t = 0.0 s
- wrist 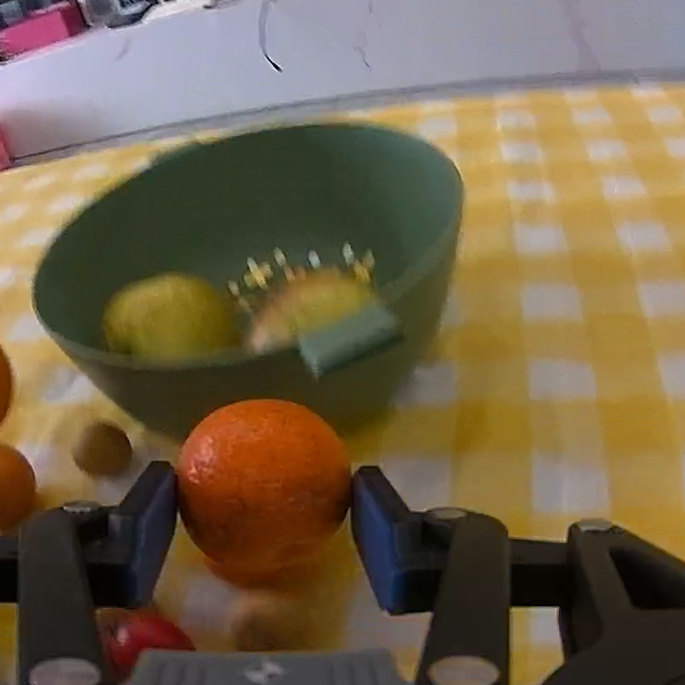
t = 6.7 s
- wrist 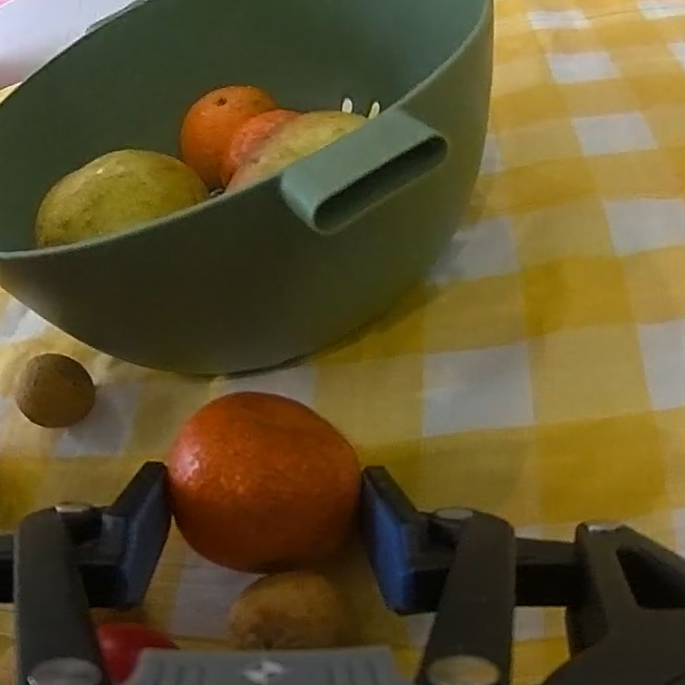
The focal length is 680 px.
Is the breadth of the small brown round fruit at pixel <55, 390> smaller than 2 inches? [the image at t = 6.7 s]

yes

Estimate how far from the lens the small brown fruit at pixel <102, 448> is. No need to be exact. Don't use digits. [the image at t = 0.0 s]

eleven inches

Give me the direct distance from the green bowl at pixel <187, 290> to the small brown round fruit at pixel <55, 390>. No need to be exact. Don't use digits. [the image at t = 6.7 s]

three inches

